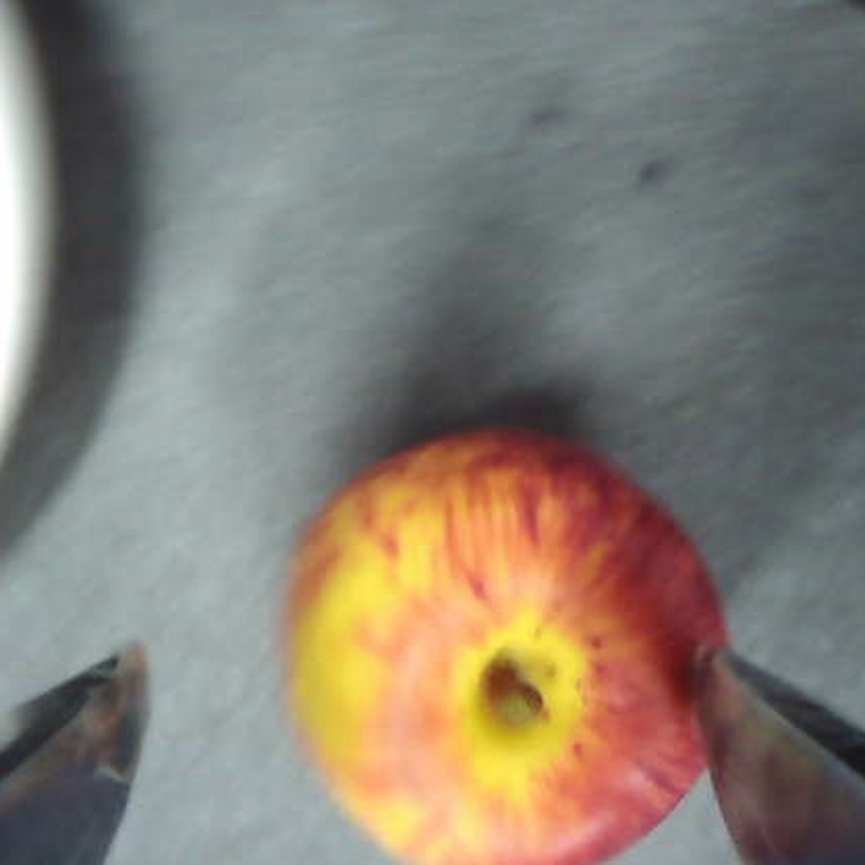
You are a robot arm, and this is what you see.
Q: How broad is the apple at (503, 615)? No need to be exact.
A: Close to 7 cm.
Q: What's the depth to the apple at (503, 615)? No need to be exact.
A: That's 13 cm.
